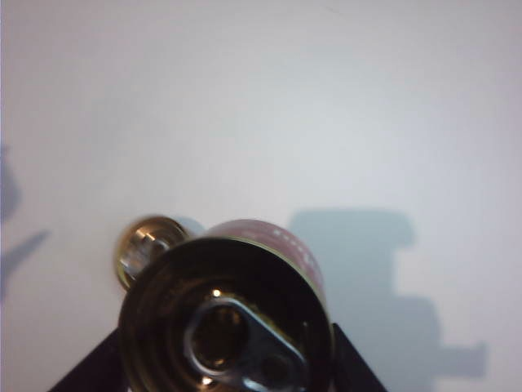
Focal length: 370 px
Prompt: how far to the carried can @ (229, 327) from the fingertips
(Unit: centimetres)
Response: ~1.0 cm

